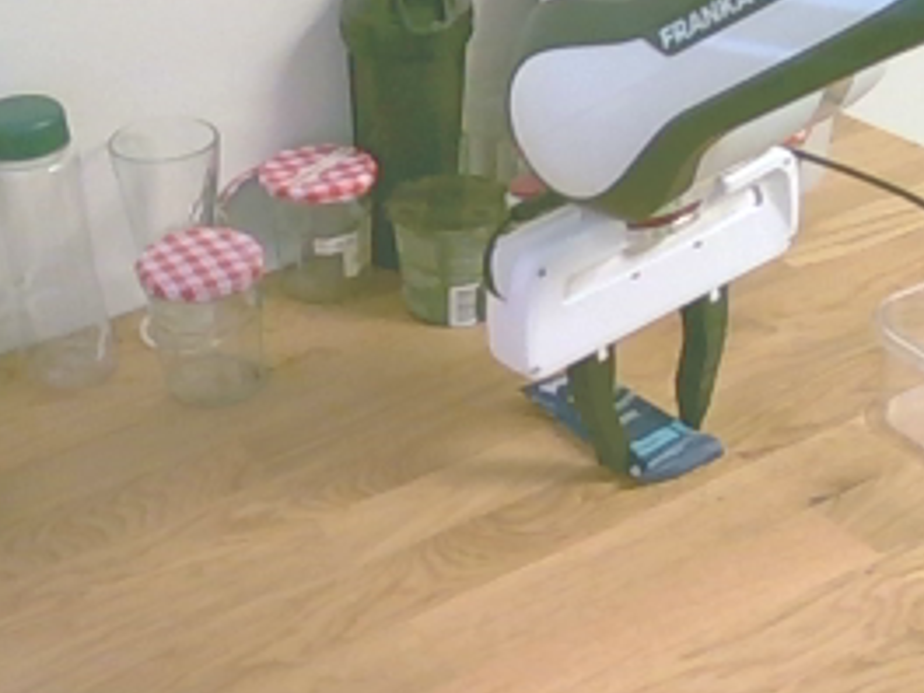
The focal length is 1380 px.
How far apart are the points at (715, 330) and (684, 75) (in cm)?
31.1
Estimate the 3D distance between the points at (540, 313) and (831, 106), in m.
0.178
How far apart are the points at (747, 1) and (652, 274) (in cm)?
27.4
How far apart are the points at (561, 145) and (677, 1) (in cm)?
8.0
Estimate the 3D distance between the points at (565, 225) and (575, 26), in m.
0.178
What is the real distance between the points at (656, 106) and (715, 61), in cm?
3.3
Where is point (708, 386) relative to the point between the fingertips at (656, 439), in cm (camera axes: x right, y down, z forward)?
2.8, -3.1, -1.4
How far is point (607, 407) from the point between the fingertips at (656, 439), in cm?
6.7
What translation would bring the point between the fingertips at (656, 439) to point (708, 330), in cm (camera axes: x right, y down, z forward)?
2.1, -6.2, -3.5
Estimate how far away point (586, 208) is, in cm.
58.5
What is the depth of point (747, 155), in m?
0.582
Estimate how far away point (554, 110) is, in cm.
56.3
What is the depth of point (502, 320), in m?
0.728
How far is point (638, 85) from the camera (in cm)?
53.2
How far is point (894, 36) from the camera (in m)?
0.450
